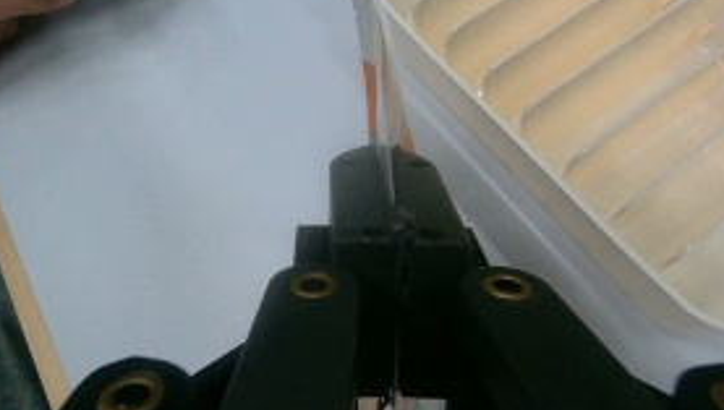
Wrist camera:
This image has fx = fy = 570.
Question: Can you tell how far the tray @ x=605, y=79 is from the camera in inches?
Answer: approximately 10.8 inches

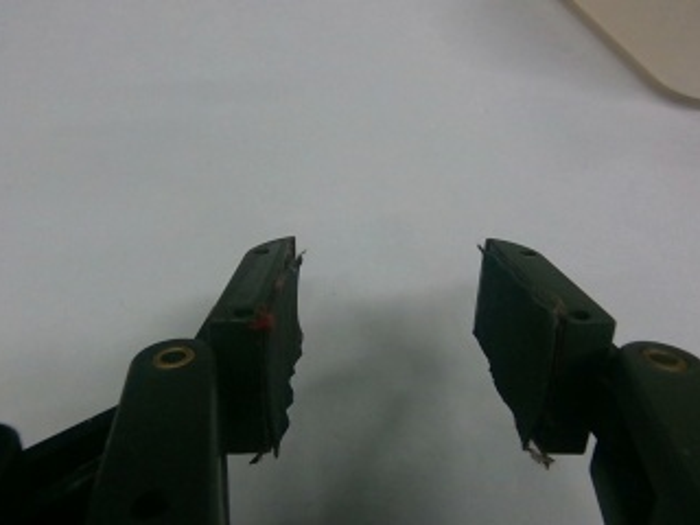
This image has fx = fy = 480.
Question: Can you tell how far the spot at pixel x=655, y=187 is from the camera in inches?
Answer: approximately 6.6 inches

